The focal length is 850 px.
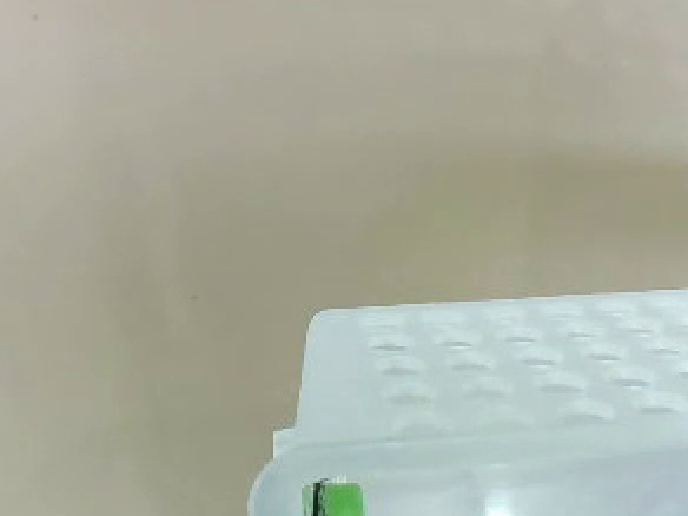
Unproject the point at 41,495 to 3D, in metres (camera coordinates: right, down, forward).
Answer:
(-0.103, 0.081, 0.272)

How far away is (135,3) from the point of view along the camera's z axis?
0.220 meters

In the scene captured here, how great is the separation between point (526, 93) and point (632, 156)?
0.106 feet

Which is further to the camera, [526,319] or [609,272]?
[609,272]

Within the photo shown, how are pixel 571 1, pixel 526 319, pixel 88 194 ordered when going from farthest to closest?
1. pixel 88 194
2. pixel 571 1
3. pixel 526 319

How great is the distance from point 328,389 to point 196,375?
12.9 centimetres

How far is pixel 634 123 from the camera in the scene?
0.690 ft

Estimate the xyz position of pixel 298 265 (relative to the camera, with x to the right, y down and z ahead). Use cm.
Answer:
(-1.3, 0.2, 23.5)

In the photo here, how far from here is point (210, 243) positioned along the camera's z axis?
0.236 m

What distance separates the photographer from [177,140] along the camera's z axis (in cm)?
22.9

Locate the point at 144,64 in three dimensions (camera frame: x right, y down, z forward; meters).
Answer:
(-0.053, -0.053, 0.224)

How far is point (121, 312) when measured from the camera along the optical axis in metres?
0.246

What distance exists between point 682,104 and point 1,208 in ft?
0.639

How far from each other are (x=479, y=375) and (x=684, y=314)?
0.051m

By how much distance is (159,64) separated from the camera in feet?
0.734

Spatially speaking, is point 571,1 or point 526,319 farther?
point 571,1

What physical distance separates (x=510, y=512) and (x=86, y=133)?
15.2 cm

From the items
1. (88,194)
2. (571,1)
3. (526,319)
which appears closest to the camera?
(526,319)

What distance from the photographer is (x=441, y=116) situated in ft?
0.713

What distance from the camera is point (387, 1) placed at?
0.691 ft

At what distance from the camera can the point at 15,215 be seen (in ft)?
0.796

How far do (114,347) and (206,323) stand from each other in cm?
3.1

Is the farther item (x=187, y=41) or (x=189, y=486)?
(x=189, y=486)
